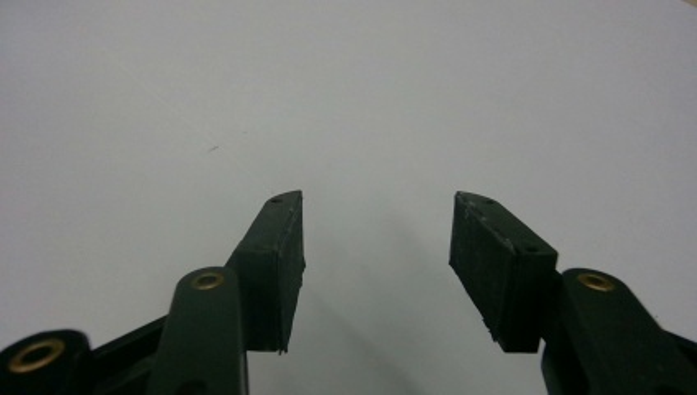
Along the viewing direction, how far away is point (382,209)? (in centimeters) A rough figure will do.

18 centimeters, roughly.

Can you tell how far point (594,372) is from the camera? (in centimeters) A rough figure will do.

5 centimeters or so.

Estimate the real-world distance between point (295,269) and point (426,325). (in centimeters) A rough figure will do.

It comes to 9 centimeters.

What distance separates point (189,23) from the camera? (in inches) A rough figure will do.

The depth is 9 inches.

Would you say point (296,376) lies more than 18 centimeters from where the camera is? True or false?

False.

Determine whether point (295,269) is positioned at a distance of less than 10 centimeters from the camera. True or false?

True.

